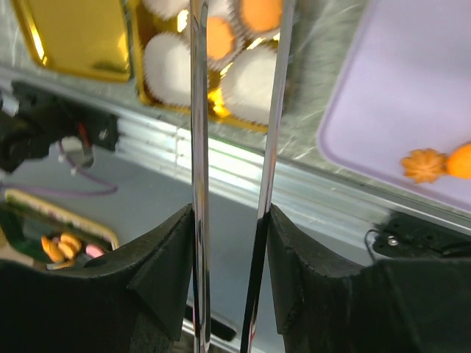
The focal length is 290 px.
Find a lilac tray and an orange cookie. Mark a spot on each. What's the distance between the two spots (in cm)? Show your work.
Lilac tray: at (401, 101), depth: about 28.9 cm
Orange cookie: at (424, 165), depth: about 30.4 cm
Difference in the image plane: about 7.2 cm
Depth difference = 30.4 - 28.9 = 1.5 cm
Total distance = sqrt(difference in the image plane^2 + depth difference^2) = sqrt(7.2^2 + 1.5^2) = 7.4 cm
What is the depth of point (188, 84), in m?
0.342
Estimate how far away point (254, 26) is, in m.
0.276
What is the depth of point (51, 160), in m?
0.552
